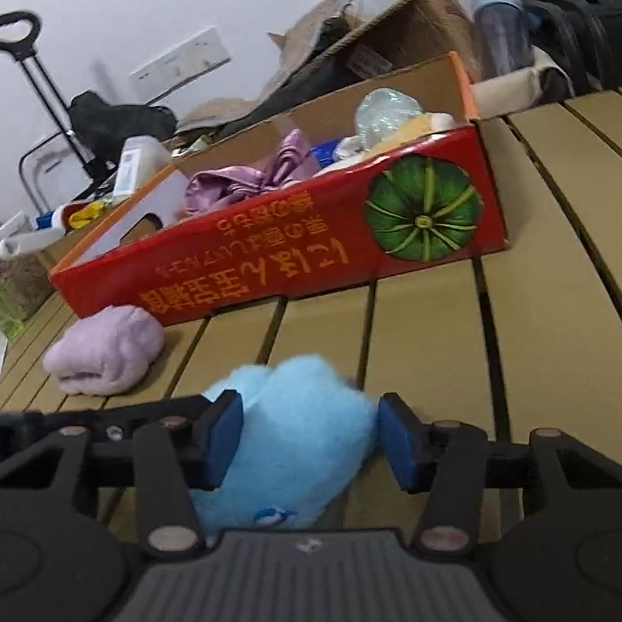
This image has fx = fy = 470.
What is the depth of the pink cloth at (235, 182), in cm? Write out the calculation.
Physical span ≈ 11.0 cm
Opposite edges: (184, 206), (310, 149)
Span in the image = √((310 - 184)² + (206 - 149)²) = 138 px
Distance = focal length · physical span / span in the image = 470 · 11.0 / 138 = 37.5 cm
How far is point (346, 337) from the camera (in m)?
0.229
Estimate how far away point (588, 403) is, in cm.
13.5
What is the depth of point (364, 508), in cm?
14.5
